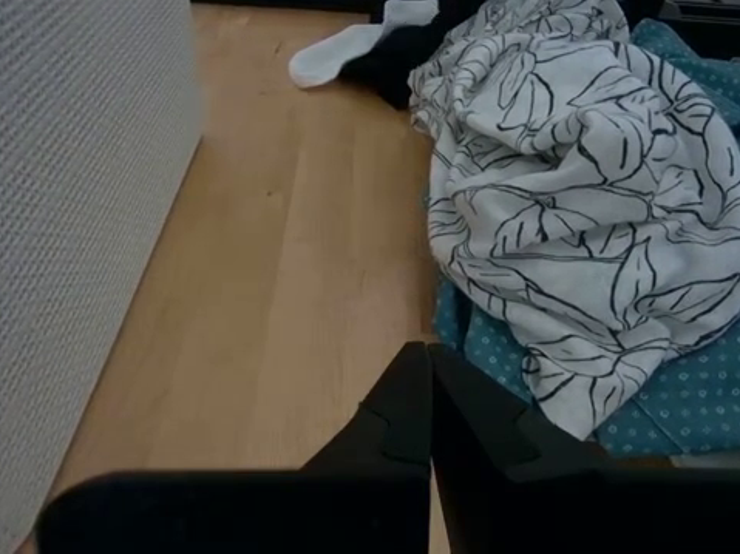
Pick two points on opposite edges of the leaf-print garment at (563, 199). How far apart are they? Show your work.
Physical span ≈ 14.7 cm
Opposite edges: (451, 280), (706, 97)
Apparent span = √((706 − 451)² + (280 − 97)²) = 314 px
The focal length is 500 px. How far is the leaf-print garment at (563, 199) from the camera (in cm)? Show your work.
Distance from the camera = focal length × physical span / apparent span = 500 × 14.7 / 314 = 23.4 cm
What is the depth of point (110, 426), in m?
0.214
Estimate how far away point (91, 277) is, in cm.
22.2
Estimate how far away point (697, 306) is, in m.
0.217
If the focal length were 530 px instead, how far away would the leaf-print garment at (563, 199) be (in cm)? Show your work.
Distance from the camera = focal length × physical span / apparent span = 530 × 14.7 / 314 = 24.8 cm
